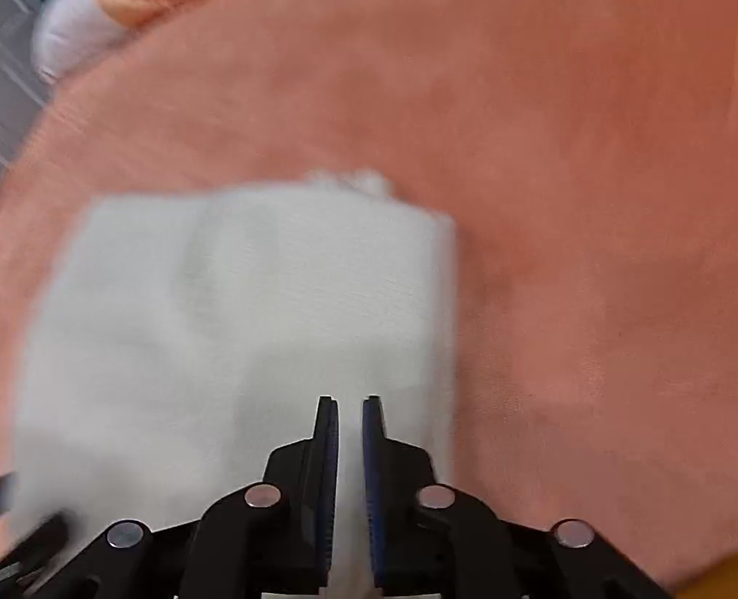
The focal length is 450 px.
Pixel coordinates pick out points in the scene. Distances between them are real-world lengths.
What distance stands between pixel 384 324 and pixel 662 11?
0.376 metres

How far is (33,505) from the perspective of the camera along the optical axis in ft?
0.550

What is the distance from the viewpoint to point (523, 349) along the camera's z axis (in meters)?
0.201

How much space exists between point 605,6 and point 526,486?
389mm

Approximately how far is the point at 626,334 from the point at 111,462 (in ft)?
0.807

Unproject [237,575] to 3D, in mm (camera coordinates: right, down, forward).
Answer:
(-19, 42, 57)

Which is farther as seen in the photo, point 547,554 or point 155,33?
point 155,33

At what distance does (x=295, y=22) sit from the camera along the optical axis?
0.479 m

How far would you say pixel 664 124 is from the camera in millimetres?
224

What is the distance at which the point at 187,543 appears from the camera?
0.225ft

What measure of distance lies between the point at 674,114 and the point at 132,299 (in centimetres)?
34.9

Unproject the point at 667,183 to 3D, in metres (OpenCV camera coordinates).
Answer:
(0.169, -0.064, 0.207)

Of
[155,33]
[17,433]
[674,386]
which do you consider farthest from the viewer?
[155,33]

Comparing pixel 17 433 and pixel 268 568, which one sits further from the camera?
pixel 17 433

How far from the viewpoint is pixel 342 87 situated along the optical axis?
1.180 ft

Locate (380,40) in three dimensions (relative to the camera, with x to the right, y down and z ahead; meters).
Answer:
(0.013, -0.247, 0.380)

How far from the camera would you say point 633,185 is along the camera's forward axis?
0.215 metres

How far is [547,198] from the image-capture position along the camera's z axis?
233 millimetres

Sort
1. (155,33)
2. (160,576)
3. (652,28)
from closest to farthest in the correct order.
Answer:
(160,576) → (652,28) → (155,33)

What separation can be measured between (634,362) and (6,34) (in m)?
2.234

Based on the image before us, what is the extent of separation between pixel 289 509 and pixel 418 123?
11.09 inches

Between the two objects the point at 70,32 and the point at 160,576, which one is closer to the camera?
the point at 160,576

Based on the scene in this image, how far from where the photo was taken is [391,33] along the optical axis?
1.247ft
